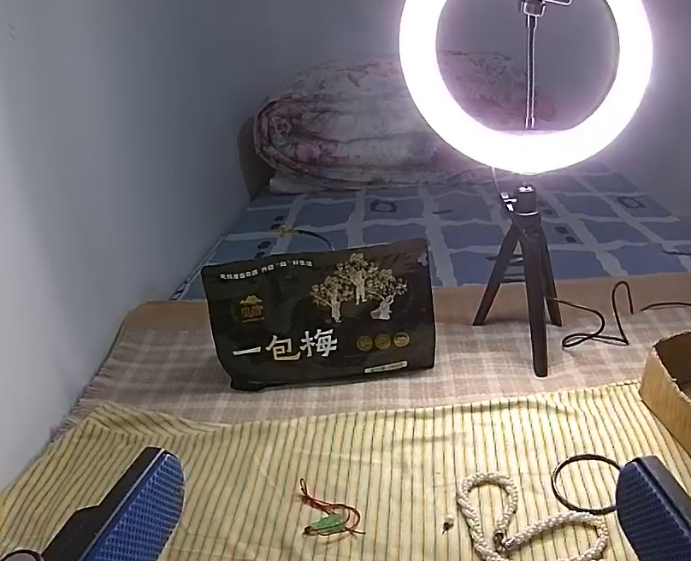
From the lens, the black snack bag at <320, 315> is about 549 millimetres away.
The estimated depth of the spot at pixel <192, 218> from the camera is 979 millimetres.
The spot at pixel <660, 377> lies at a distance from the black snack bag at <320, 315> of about 346 millimetres.
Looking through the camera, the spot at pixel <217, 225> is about 1112 millimetres away.
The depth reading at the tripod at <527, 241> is 542 millimetres.
